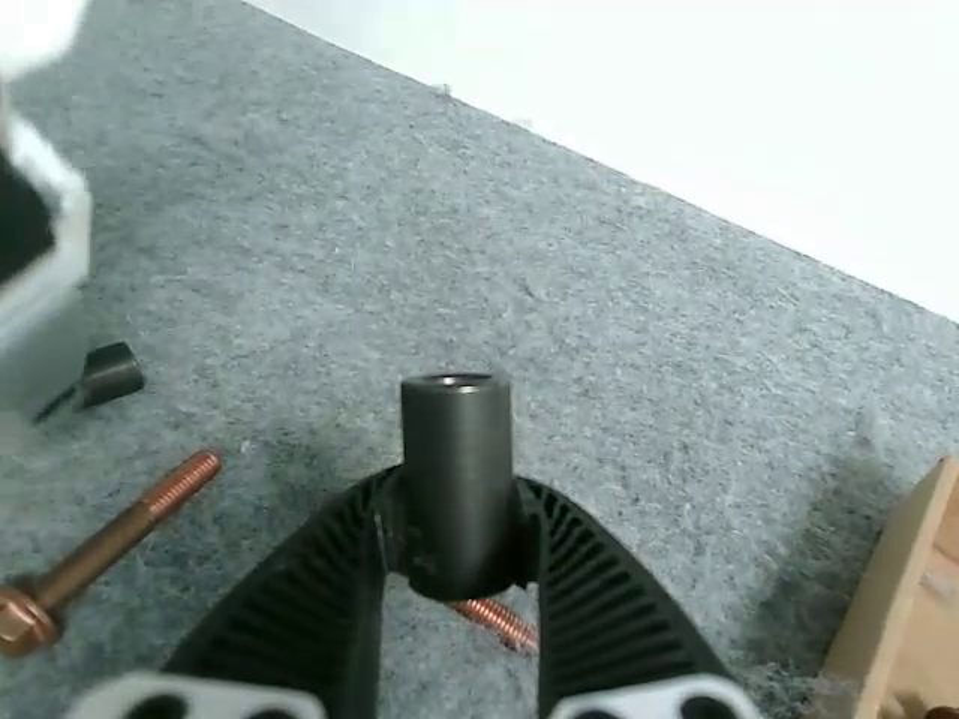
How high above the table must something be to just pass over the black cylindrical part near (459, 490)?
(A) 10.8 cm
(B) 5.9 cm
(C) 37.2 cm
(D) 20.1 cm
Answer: (A)
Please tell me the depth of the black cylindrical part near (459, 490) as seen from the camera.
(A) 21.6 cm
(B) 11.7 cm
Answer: (B)
